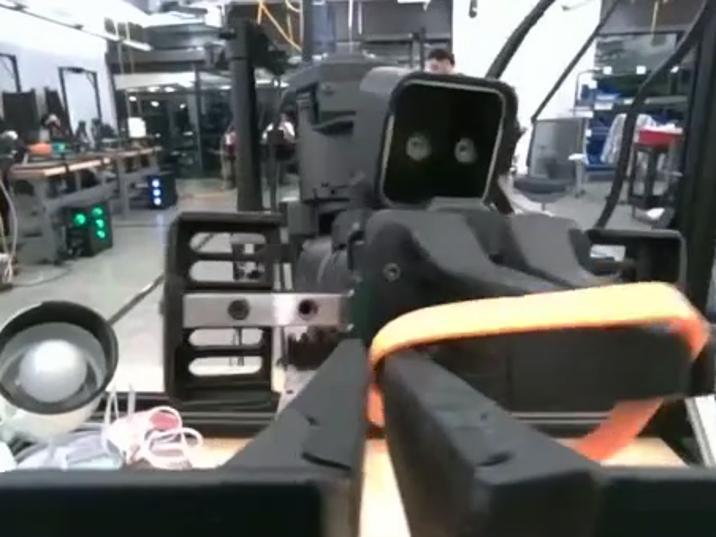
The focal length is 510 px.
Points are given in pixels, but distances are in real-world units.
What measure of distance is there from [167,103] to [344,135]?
5785 mm

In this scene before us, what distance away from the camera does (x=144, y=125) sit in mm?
5383

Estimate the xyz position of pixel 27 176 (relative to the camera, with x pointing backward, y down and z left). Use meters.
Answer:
(-4.218, -0.792, 2.848)

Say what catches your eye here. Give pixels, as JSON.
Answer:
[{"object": "orange rubber band", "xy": [528, 319]}]

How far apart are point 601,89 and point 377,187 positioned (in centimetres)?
595.5

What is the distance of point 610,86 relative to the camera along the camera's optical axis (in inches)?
207.87

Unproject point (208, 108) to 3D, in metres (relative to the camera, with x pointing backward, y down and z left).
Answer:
(-5.469, -1.738, 1.632)

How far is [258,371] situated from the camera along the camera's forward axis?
15.9cm

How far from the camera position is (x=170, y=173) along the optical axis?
558.7 cm

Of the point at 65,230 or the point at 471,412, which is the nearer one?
the point at 471,412

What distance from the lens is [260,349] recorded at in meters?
0.157

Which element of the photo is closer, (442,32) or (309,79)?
(309,79)

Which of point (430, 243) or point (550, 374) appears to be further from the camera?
point (430, 243)

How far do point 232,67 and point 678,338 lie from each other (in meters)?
1.040

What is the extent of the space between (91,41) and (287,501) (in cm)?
624.6

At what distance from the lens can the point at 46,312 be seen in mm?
483

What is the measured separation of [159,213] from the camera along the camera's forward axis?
5.856 metres

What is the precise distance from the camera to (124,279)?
397.6 cm
